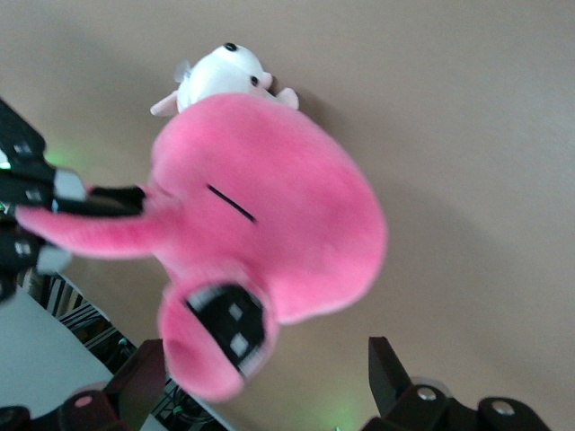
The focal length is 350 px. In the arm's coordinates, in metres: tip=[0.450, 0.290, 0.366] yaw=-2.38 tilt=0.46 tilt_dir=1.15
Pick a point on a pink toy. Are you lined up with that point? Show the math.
Pink toy: pixel (262, 224)
Spot straight below the gripper: (339, 252)
Gap right in the picture ~ -0.059 m
Gap up in the picture ~ 0.021 m
Picture right, in the arm's axes = (cos(yaw), sin(yaw)) = (cos(-2.38), sin(-2.38)) = (-0.724, -0.690)
Picture up, in the arm's axes = (-sin(yaw), cos(yaw)) = (0.690, -0.724)
Move = gap right * picture right + gap up * picture up = -0.059 * (-0.724, -0.690) + 0.021 * (0.690, -0.724) = (0.057, 0.026) m
Goal = tip + move = (0.450, 0.290) + (0.057, 0.026) = (0.507, 0.316) m
Length of the move = sqrt(0.057**2 + 0.026**2) = 0.063 m
Lined up (within 0.02 m)? 0.063 >= 0.02, so no
